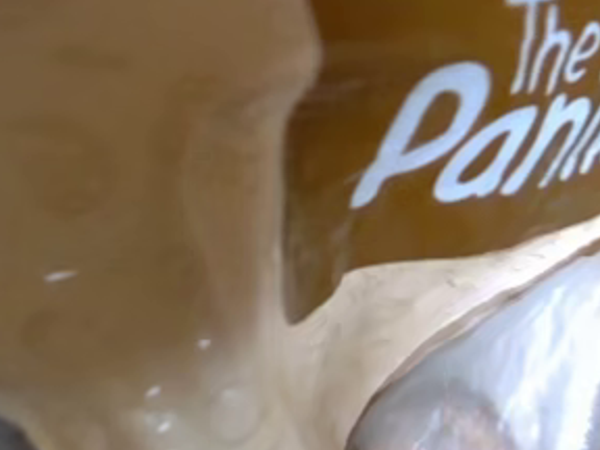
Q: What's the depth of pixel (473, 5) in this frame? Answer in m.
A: 0.111 m
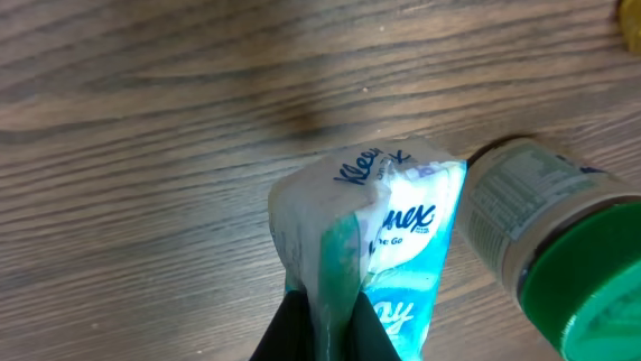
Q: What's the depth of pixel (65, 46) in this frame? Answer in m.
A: 0.127 m
